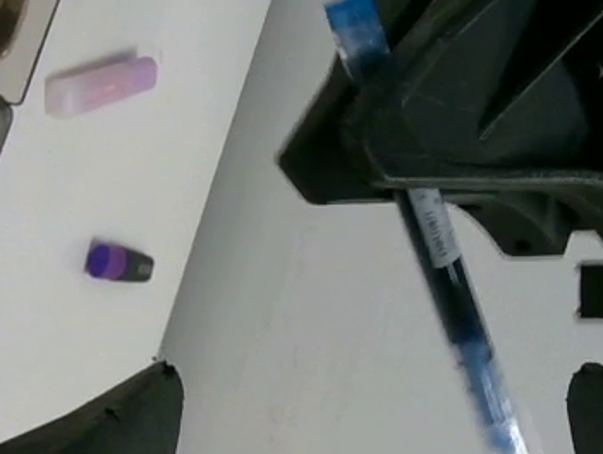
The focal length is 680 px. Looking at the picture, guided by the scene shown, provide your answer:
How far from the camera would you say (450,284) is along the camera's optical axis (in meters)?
0.136

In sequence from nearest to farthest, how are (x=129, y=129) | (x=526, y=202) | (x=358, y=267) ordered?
(x=526, y=202), (x=129, y=129), (x=358, y=267)

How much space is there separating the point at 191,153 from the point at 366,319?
0.879 ft

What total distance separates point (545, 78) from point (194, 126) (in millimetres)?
563

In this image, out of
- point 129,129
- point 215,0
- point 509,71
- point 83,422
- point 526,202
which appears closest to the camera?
point 83,422

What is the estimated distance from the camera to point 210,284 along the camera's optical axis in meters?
0.795

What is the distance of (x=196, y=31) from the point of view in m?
0.632

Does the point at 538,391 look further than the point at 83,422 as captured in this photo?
Yes

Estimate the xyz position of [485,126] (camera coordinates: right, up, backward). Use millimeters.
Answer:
(36, 19, -129)

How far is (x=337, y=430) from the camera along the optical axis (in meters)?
0.729

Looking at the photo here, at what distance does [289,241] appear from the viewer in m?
0.811

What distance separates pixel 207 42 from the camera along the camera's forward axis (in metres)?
0.667

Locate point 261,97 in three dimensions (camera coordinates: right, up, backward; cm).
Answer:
(-4.7, 16.2, -88.1)

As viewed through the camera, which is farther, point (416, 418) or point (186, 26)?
point (416, 418)

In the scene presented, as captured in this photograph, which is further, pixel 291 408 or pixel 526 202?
pixel 291 408

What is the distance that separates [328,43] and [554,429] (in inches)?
21.98

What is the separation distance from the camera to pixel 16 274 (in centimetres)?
42.8

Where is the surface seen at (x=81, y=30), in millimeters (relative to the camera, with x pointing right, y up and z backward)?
(-134, 121, -448)

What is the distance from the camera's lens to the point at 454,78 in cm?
12.2

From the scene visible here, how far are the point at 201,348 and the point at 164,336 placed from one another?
0.044 m

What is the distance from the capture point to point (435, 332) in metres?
0.763

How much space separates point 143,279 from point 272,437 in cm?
25.0

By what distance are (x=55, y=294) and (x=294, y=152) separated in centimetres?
39.1
